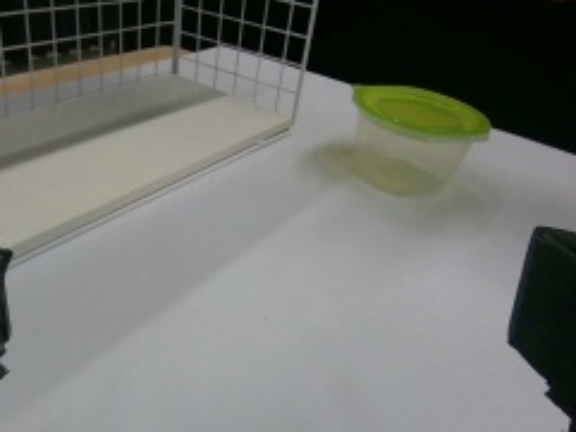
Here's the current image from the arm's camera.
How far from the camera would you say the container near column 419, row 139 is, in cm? around 39 centimeters
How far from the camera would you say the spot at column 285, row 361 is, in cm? around 26 centimeters
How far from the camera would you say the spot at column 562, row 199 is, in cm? around 48 centimeters
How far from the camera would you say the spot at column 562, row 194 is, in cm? around 49 centimeters
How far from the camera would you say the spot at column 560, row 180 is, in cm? around 52 centimeters
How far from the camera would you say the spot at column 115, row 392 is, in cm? around 22 centimeters
